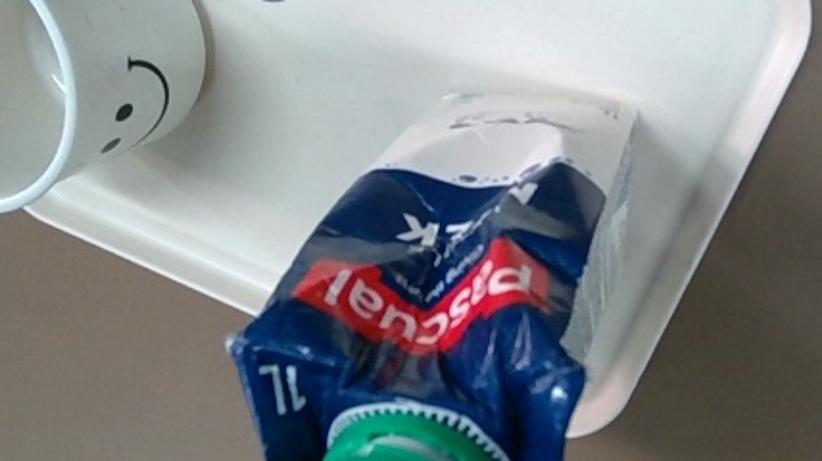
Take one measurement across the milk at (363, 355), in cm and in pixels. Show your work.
Actual size ~ 5.5 cm
Endpoints: (235, 339), (584, 383)
Apparent size = sqrt((584 - 235)**2 + (383 - 339)**2) = 352 px
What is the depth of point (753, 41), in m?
0.266
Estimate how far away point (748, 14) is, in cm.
26.4
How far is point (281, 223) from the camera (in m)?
0.329
